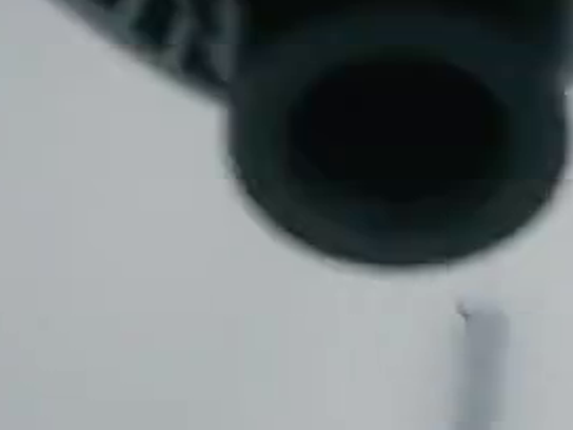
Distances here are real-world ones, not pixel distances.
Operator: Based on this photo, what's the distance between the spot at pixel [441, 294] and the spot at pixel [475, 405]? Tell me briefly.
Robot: Just about 3.4 centimeters.
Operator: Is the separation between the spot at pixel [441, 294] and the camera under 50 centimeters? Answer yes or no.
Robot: Yes.
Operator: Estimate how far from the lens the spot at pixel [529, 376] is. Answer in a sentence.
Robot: I'd say 27.5 centimeters.
